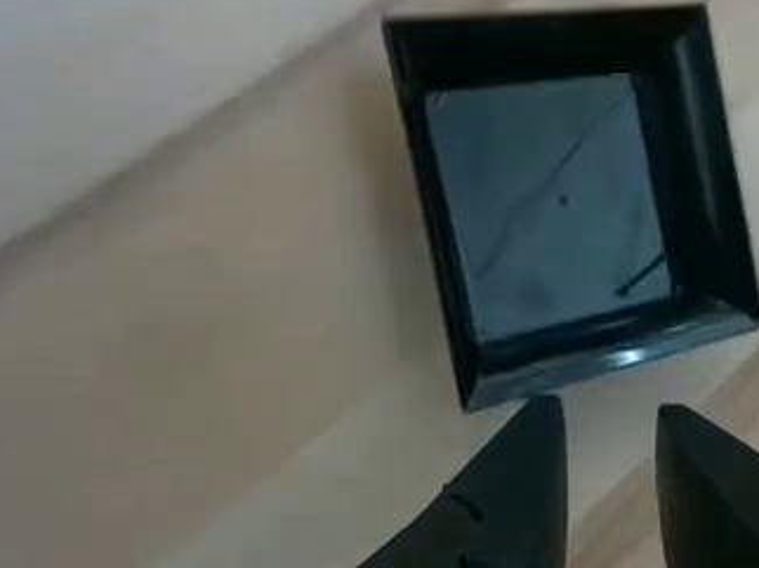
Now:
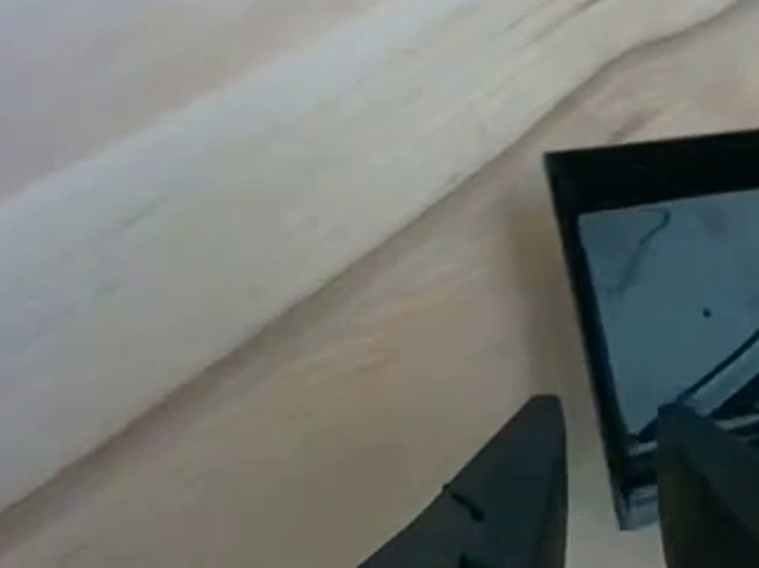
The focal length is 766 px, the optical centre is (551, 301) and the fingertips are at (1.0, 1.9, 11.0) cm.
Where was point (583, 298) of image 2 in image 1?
[427, 180]
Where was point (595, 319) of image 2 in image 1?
[440, 202]
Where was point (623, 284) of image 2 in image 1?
[472, 167]
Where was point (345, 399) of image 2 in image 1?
[167, 277]
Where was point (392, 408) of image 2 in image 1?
[219, 288]
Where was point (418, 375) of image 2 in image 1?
[248, 254]
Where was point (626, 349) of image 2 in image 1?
[474, 233]
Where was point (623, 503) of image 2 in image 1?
[467, 388]
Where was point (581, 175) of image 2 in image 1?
[425, 49]
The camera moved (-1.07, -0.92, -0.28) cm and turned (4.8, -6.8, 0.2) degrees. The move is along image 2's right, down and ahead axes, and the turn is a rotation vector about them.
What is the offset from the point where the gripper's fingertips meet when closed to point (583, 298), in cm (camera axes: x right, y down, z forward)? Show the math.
In image 1: (427, 180)
Lens distortion: small
With the camera's turn undone = (427, 180) rotated by (-4.8, 6.8, -0.2) degrees = (519, 246)
Disparity in x = 519 − 583 = -64 px
Pixels from centre = 519 − 551 = -32 px
Depth = (focal length × move right − pixels from centre × move ahead) ÷ disparity = (766 × (-1.07) − (-32) × (-0.28)) ÷ (-64) = (-819.62 − 8.96) ÷ (-64) = -828.58 ÷ (-64) = 12.9 cm
Right of the camera = (x − centre x) × depth ÷ focal length = (583 − 551) × 12.9 ÷ 766 = 0.5 cm
Down from the camera = (y − centre y) × depth ÷ focal length = (298 − 301) × 12.9 ÷ 766 = -0.1 cm
Offset = (right, down, depth) − fingertips = (0.5, -0.1, 12.9) − (1.0, 1.9, 11.0) = (-0.5, -2.0, 1.9) cm
Would closing now pinch that exact spot? no
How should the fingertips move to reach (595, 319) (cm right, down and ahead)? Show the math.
In image 1: (440, 202)
Lens distortion: small
With the camera's turn undone = (440, 202) rotated by (-4.8, 6.8, -0.2) degrees = (532, 268)
Disparity in x = 532 − 595 = -63 px
Pixels from centre = 532 − 551 = -19 px
Depth = (focal length × move right − pixels from centre × move ahead) ÷ disparity = (766 × (-1.07) − (-19) × (-0.28)) ÷ (-63) = (-819.62 − 5.32) ÷ (-63) = -824.94 ÷ (-63) = 13.1 cm
Right of the camera = (x − centre x) × depth ÷ focal length = (595 − 551) × 13.1 ÷ 766 = 0.8 cm
Down from the camera = (y − centre y) × depth ÷ focal length = (319 − 301) × 13.1 ÷ 766 = 0.3 cm
Offset = (right, down, depth) − fingertips = (0.8, 0.3, 13.1) − (1.0, 1.9, 11.0) = (-0.2, -1.6, 2.1) cm
Would closing now pinch that exact spot? no
